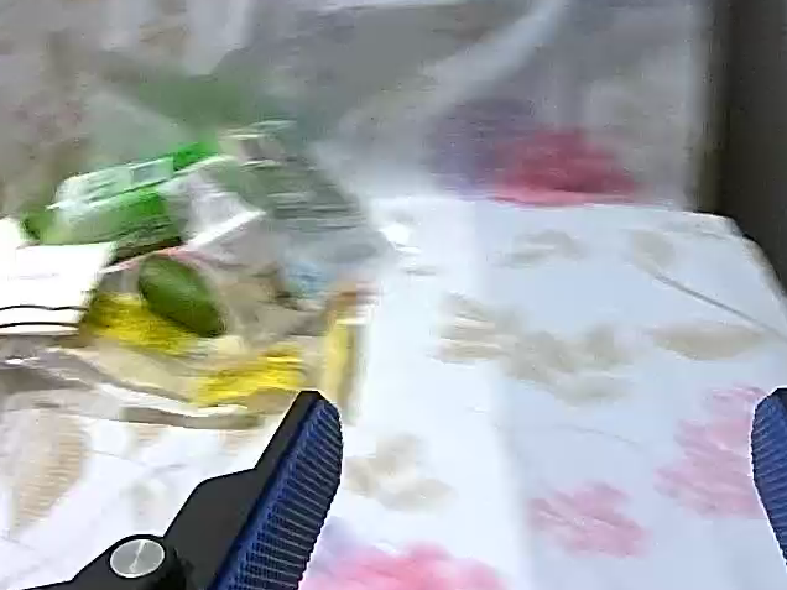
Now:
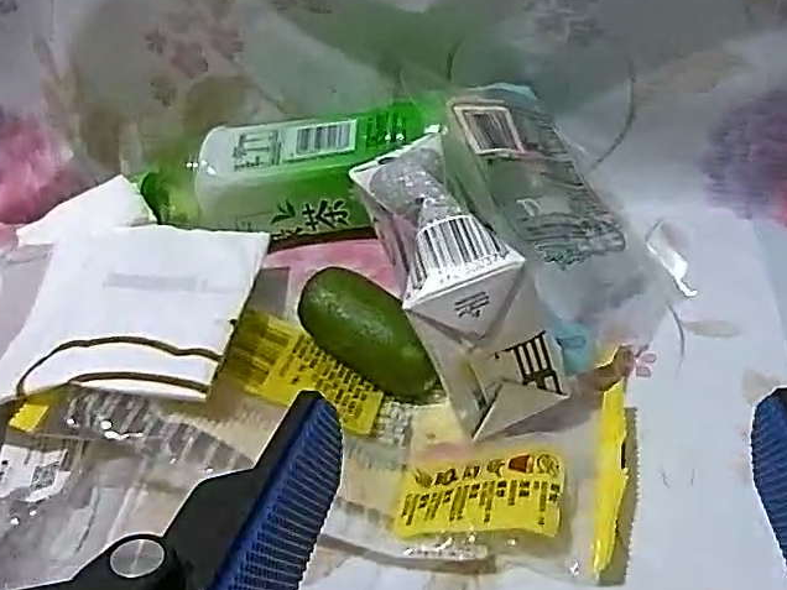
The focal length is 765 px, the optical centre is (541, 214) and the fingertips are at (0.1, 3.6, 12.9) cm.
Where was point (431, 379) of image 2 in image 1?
[220, 315]
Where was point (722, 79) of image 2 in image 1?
[425, 96]
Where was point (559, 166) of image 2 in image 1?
[312, 173]
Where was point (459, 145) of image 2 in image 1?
[236, 162]
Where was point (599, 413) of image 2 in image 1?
[335, 325]
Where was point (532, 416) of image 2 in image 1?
[286, 329]
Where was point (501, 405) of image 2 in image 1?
[264, 321]
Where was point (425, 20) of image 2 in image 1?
[211, 81]
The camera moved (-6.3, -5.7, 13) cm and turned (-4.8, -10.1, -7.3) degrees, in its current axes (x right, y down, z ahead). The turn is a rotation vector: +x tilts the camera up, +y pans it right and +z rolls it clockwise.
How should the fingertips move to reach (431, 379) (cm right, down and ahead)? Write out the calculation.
In image 1: (220, 315)
Lens distortion: significant, but it mostly cancels in the depth
Without the rotation = (220, 315) rotated by (4.8, 10.1, 7.3) degrees = (365, 216)
Disparity in y = 216 - 379 = -163 px
Pixels from centre = 216 - 214 = 2 px
Depth = (focal length * move down - pixels from centre * move ahead) / disparity = (765 * (-5.7) - 2 * 13) / (-163) = (-4360.5 - 26) / (-163) = -4386.5 / (-163) = 26.9 cm
Right of the camera ≈ -4.0 cm
Down from the camera ≈ 5.9 cm
From the fingertips = (right, down, depth) - fingertips = (-4.0, 5.9, 26.9) - (0.1, 3.6, 12.9) = (-4.1, 2.3, 14.0) cm
Between the fingers? no
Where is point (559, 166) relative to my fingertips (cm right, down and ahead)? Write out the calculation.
In image 1: (312, 173)
Lens distortion: too large to triangulate
Depth ≈ 34.7 cm
Right of the camera = (x - centre x) * depth / focal length = (559 - 541) * 34.7 / 765 = 0.8 cm
Down from the camera = (y - centre y) * depth / focal length = (166 - 214) * 34.7 / 765 = -2.2 cm
From the fingertips = (right, down, depth) - fingertips = (0.8, -2.2, 34.7) - (0.1, 3.6, 12.9) = (0.7, -5.8, 21.8) cm
Between the fingers? no
